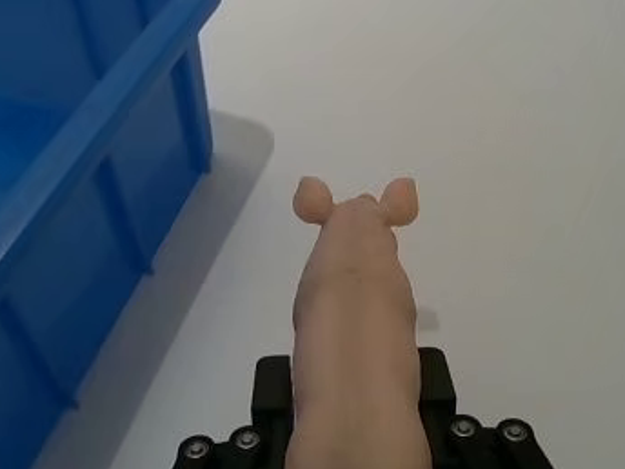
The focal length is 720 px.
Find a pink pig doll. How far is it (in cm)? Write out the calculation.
Pixel: (351, 288)
Edges: (292, 353), (416, 347)
Span in the image = √((416 − 292)² + (353 − 347)²) = 124 px
Physical span ≈ 2.7 cm
Depth = focal length × physical span / span in the image = 720 × 2.7 / 124 = 15.7 cm
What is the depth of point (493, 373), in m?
0.202
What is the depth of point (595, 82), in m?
0.288
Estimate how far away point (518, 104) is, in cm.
28.0
